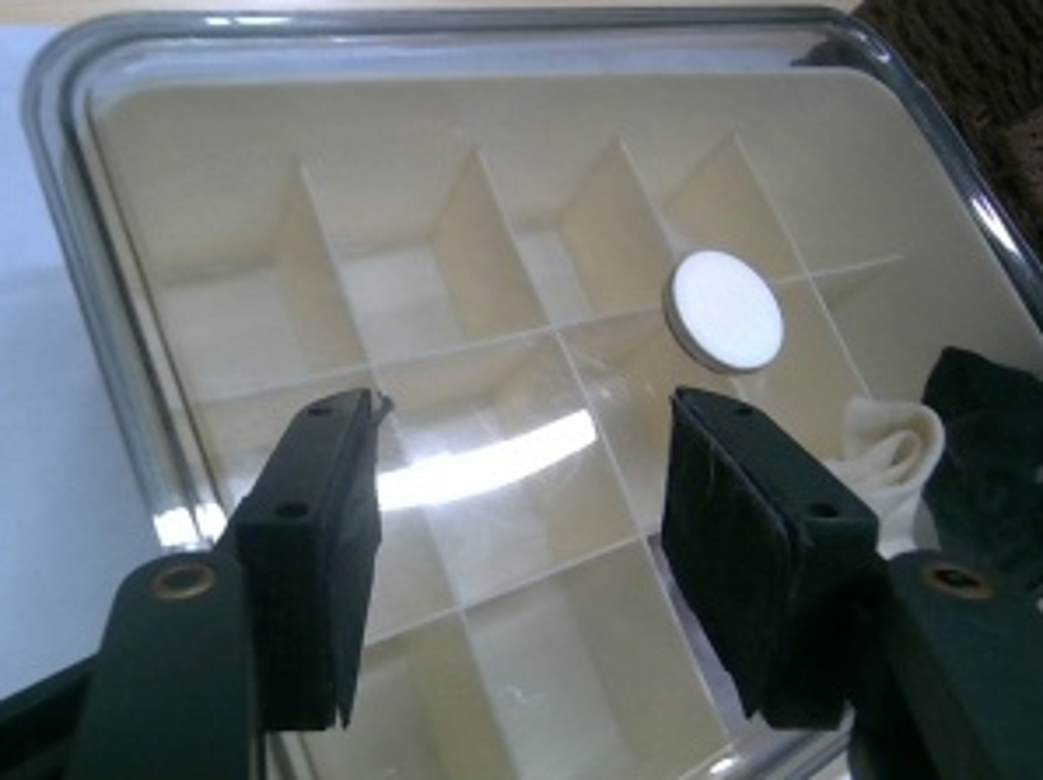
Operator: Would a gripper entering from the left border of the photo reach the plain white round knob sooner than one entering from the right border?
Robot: No.
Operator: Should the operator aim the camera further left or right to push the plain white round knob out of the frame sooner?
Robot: Left.
